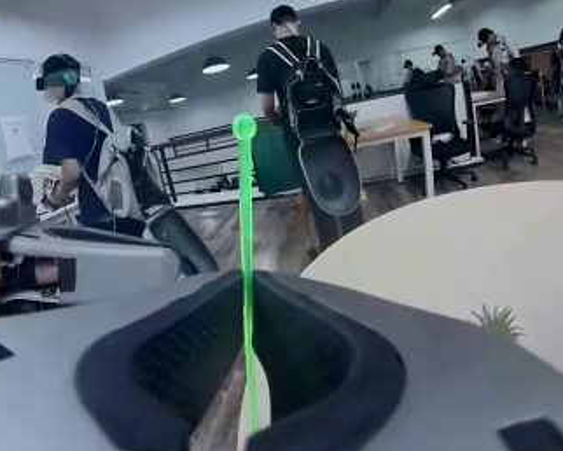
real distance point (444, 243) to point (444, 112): 8 ft
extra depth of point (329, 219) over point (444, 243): 4 ft
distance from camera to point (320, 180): 5 ft
